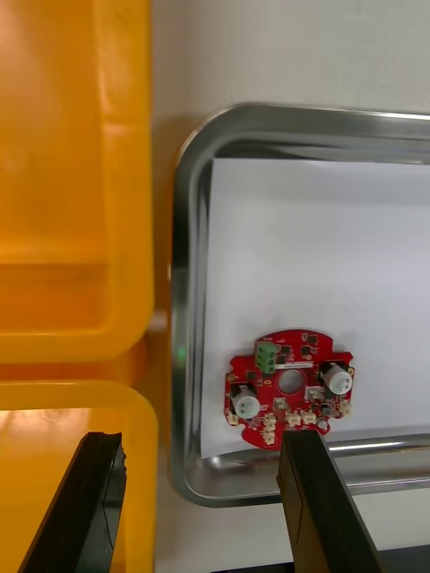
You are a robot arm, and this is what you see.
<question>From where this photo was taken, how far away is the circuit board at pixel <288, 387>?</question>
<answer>approx. 24.2 centimeters</answer>
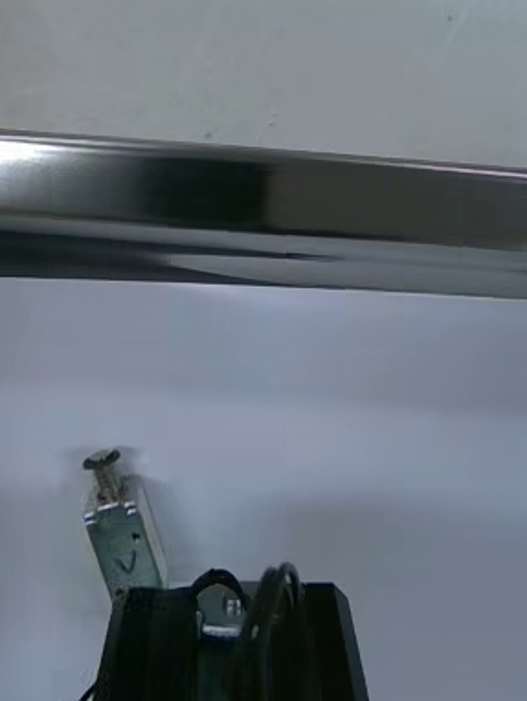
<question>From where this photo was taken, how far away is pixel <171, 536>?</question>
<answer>approx. 14.6 centimeters</answer>
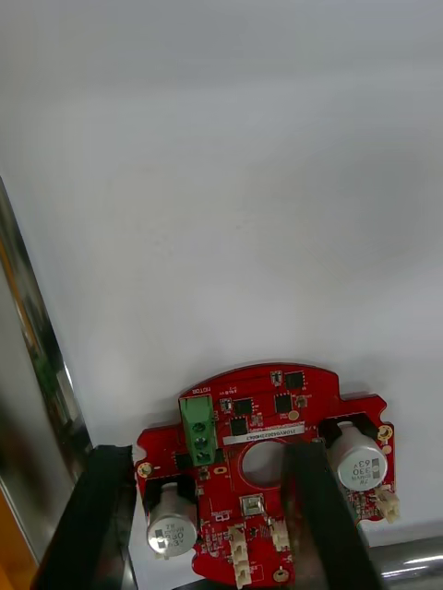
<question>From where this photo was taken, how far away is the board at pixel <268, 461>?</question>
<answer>approx. 12.9 centimeters</answer>
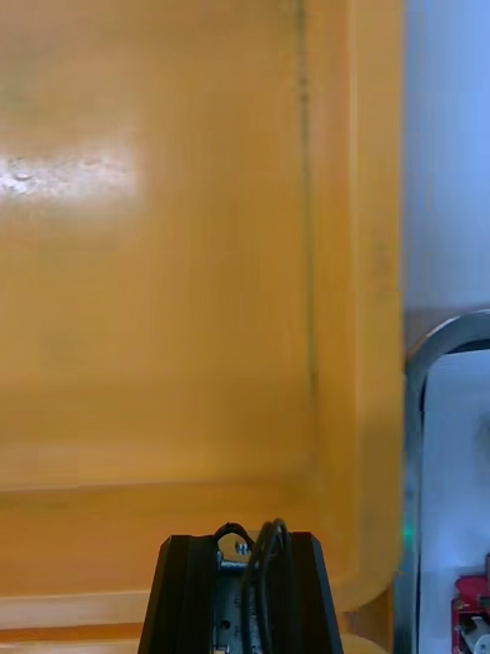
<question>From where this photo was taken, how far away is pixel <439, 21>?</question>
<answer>approx. 19.6 centimeters</answer>
